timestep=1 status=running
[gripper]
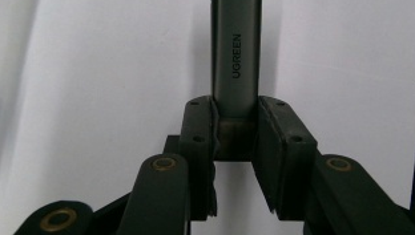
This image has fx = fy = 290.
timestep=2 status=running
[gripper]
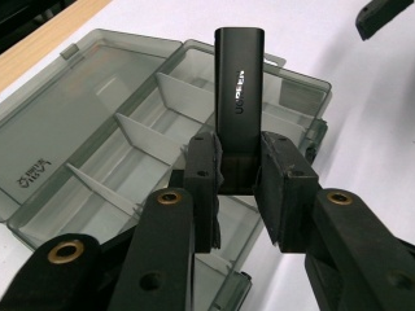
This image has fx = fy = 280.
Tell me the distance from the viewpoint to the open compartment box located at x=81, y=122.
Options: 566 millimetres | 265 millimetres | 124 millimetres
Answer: 265 millimetres
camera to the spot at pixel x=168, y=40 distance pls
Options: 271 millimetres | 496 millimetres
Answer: 271 millimetres
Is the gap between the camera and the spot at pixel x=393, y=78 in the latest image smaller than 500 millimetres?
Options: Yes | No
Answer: Yes
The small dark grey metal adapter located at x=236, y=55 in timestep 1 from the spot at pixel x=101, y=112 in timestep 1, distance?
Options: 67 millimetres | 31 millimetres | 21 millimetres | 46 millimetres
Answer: 67 millimetres
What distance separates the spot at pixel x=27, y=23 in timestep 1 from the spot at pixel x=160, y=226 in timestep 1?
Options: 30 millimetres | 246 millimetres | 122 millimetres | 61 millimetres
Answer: 122 millimetres
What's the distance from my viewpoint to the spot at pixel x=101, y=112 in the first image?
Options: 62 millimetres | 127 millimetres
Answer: 127 millimetres
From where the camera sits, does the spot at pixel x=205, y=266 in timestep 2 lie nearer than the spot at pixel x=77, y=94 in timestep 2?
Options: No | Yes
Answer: Yes
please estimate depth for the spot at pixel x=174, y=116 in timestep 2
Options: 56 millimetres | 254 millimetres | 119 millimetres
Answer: 254 millimetres
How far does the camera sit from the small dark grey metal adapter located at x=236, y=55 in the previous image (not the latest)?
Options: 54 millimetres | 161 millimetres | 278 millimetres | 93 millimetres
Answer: 93 millimetres
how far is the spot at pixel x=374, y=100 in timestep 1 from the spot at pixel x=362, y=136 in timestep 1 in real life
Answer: 17 millimetres
